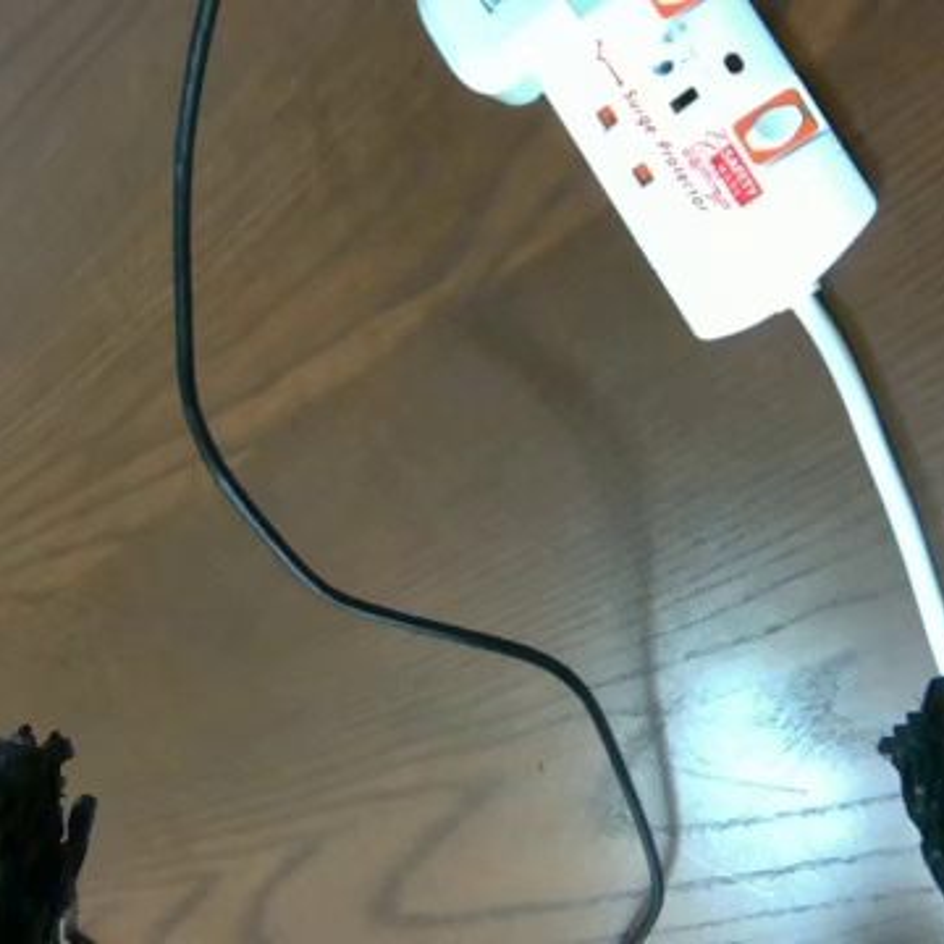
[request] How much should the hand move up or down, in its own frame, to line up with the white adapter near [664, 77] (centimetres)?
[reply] Up 7.2 cm
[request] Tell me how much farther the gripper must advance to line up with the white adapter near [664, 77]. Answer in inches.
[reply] Approx. 8.9 in
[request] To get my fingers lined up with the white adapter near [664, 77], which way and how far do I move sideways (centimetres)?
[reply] Right 6.6 cm
